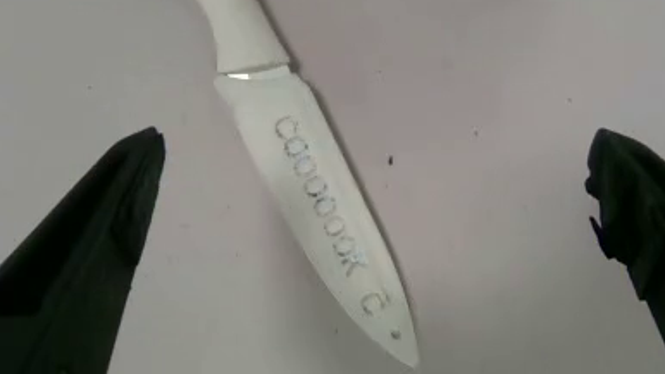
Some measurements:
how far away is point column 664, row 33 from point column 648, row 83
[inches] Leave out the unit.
0.6
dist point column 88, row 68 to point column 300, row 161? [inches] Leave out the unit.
3.0
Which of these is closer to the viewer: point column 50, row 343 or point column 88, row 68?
point column 50, row 343
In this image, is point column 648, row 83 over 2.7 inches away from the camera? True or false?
True.
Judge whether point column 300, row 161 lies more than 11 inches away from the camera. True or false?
False.
